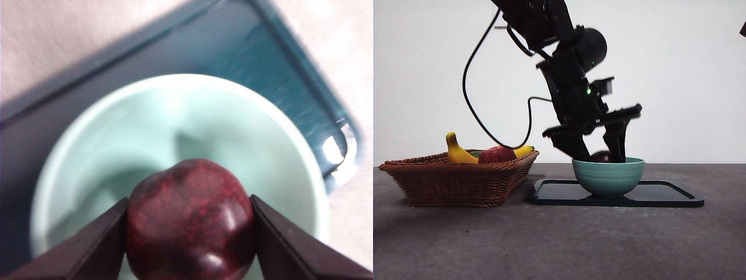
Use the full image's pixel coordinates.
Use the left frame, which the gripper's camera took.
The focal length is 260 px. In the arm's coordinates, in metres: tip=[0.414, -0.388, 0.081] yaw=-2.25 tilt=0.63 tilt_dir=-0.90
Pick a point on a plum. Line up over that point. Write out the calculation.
Plum: at (191, 220)
Spot straight below the gripper: (193, 204)
Offset right in the image ≈ -0.006 m
Offset up in the image ≈ -0.006 m
Image right, in the arm's axes = (cos(yaw), sin(yaw)) = (cos(-2.25), sin(-2.25)) = (-0.628, -0.778)
Image up, in the arm's axes = (-sin(yaw), cos(yaw)) = (0.778, -0.628)
Move = offset right × image right + offset up × image up = -0.006 × (-0.628, -0.778) + (-0.006) × (0.778, -0.628) = (-0.001, 0.008) m
New position = tip + move = (0.414, -0.388) + (-0.001, 0.008) = (0.413, -0.380) m
Distance to move = √((-0.001)² + 0.008²) = 0.008 m
Lined up before the move (within 0.02 m)? 0.008 < 0.02, so yes
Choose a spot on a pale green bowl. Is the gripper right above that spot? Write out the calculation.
Pale green bowl: at (105, 151)
Spot straight below the gripper: (193, 204)
Offset right in the image ≈ -0.044 m
Offset up in the image ≈ 0.027 m
Image right, in the arm's axes = (cos(yaw), sin(yaw)) = (cos(-2.25), sin(-2.25)) = (-0.628, -0.778)
Image up, in the arm's axes = (-sin(yaw), cos(yaw)) = (0.778, -0.628)
Move = offset right × image right + offset up × image up = -0.044 × (-0.628, -0.778) + 0.027 × (0.778, -0.628) = (0.049, 0.017) m
New position = tip + move = (0.414, -0.388) + (0.049, 0.017) = (0.463, -0.371) m
Distance to move = √(0.049² + 0.017²) = 0.052 m
Lined up (within 0.02 m)? 0.052 ≥ 0.02, so no
